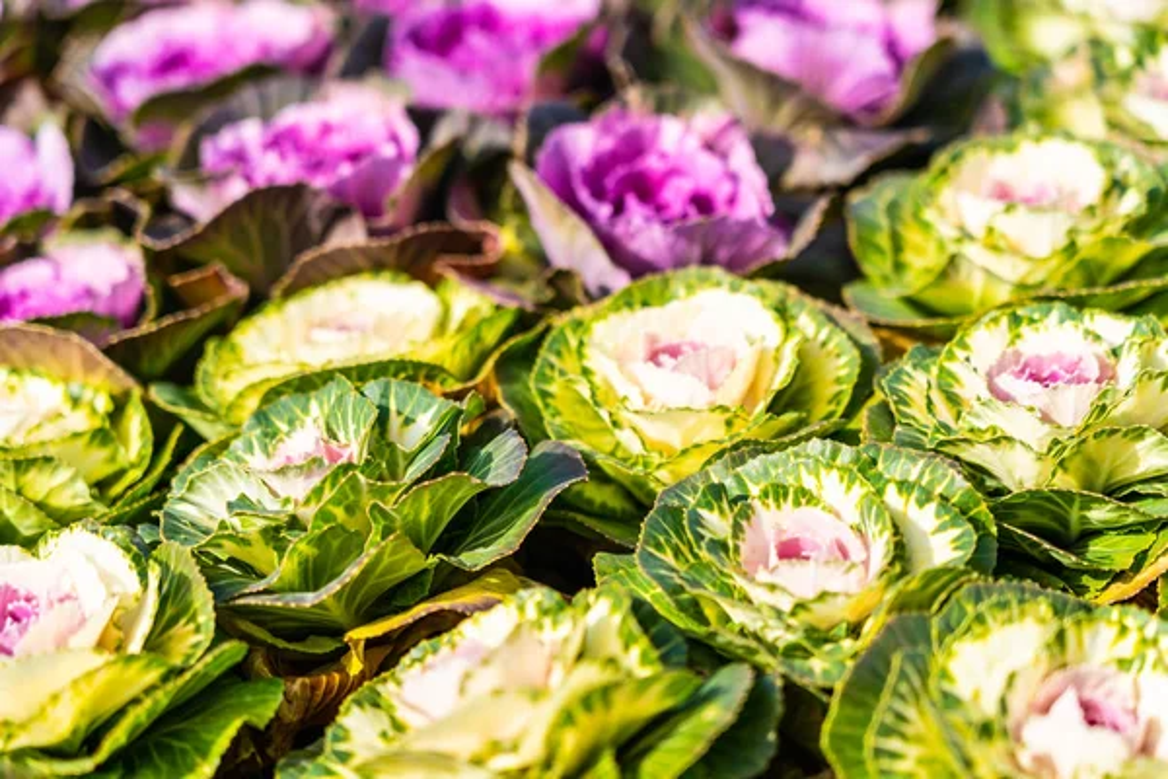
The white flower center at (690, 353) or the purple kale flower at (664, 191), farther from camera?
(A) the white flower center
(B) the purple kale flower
B
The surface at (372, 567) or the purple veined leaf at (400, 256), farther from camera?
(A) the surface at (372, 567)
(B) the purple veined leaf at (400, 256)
B
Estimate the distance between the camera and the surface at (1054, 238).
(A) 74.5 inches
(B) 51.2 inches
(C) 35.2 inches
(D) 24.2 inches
B
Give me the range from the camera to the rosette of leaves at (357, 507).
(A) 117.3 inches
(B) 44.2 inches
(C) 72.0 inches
B
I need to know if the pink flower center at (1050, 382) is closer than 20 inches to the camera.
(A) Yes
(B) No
B
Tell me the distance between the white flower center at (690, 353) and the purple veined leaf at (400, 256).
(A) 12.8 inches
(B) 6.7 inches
A
